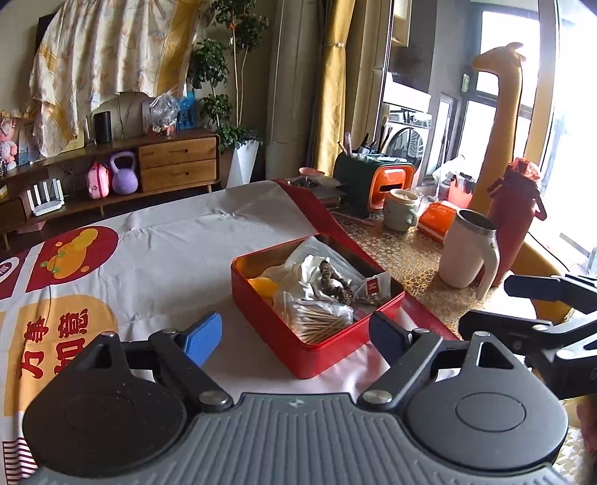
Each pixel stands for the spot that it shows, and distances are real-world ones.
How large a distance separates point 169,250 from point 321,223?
298mm

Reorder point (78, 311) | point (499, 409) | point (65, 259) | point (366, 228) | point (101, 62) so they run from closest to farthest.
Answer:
point (499, 409) → point (78, 311) → point (65, 259) → point (366, 228) → point (101, 62)

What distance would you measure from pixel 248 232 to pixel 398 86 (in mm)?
1750

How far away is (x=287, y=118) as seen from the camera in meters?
1.655

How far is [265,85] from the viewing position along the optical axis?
5.422ft

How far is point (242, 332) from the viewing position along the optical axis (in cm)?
33.6

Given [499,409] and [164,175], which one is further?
[164,175]

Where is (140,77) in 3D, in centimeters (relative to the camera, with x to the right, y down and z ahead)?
(-90.1, -99.1, 121.1)

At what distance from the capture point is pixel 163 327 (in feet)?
1.046

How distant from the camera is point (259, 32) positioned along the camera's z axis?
4.404 ft

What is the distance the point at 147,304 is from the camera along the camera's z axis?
1.156 feet

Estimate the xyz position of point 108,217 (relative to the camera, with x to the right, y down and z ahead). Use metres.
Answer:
(-1.170, -0.189, 1.460)

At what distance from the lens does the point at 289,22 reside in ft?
4.305

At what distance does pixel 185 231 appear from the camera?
53.1 cm

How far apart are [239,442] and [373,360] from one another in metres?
0.306

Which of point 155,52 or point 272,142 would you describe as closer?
point 155,52

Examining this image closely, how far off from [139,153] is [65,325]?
4.401 ft

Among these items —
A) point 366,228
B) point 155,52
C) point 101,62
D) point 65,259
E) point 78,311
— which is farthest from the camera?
point 155,52

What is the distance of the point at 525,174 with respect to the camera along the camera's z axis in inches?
14.21

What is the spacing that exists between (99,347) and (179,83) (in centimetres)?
177.4

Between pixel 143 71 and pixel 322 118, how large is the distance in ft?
3.713

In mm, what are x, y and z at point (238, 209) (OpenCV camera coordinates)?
(-129, -85, 617)

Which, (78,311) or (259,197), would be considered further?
(259,197)
